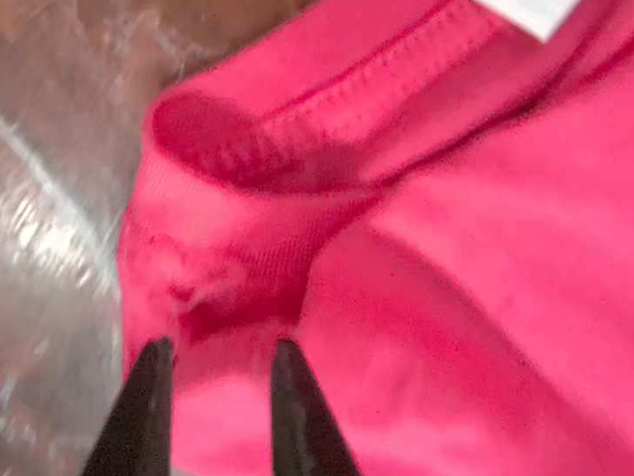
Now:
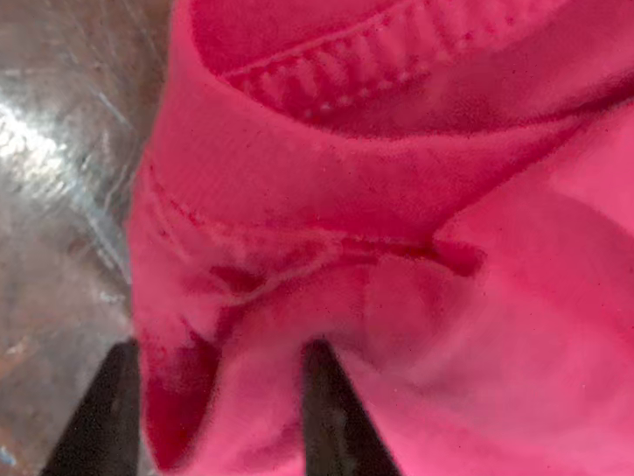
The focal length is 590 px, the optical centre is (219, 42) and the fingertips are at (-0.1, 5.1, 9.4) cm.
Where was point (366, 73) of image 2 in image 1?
[263, 156]
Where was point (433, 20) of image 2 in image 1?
[300, 124]
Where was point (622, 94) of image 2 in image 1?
[411, 169]
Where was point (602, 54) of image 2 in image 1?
[405, 153]
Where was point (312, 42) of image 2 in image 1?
[231, 136]
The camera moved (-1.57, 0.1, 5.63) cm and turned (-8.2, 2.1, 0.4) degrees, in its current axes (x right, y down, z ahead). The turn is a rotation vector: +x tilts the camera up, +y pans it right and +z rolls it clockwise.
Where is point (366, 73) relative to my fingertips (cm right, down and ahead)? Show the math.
Same point in image 1: (263, 156)
Lens distortion: small
Without the rotation = (263, 156) rotated by (8.2, -2.1, -0.4) degrees = (241, 70)
Parallax in x = 241 − 366 = -125 px
Pixels from centre = 241 − 219 = 22 px
Depth = (focal length × move right − pixels from centre × move ahead) ÷ parallax = (590 × (-1.57) − 22 × 5.63) ÷ (-125) = (-926.3 − 123.86) ÷ (-125) = -1050.16 ÷ (-125) = 8.4 cm
Right of the camera = (x − centre x) × depth ÷ focal length = (366 − 219) × 8.4 ÷ 590 = 2.1 cm
Down from the camera = (y − centre y) × depth ÷ focal length = (73 − 42) × 8.4 ÷ 590 = 0.4 cm
From the fingertips = (right, down, depth) − fingertips = (2.1, 0.4, 8.4) − (-0.1, 5.1, 9.4) = (2.2, -4.7, -1.0) cm
Between the fingers? no
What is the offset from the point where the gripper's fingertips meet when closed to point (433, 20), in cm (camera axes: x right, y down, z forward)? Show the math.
Same point in image 1: (300, 124)
Lens distortion: small
Without the rotation = (300, 124) rotated by (8.2, -2.1, -0.4) degrees = (278, 38)
Parallax in x = 278 − 433 = -155 px
Pixels from centre = 278 − 219 = 59 px
Depth = (focal length × move right − pixels from centre × move ahead) ÷ parallax = (590 × (-1.57) − 59 × 5.63) ÷ (-155) = (-926.3 − 332.17) ÷ (-155) = -1258.47 ÷ (-155) = 8.1 cm
Right of the camera = (x − centre x) × depth ÷ focal length = (433 − 219) × 8.1 ÷ 590 = 2.9 cm
Down from the camera = (y − centre y) × depth ÷ focal length = (20 − 42) × 8.1 ÷ 590 = -0.3 cm
From the fingertips = (right, down, depth) − fingertips = (2.9, -0.3, 8.1) − (-0.1, 5.1, 9.4) = (3.0, -5.4, -1.3) cm
Between the fingers? no
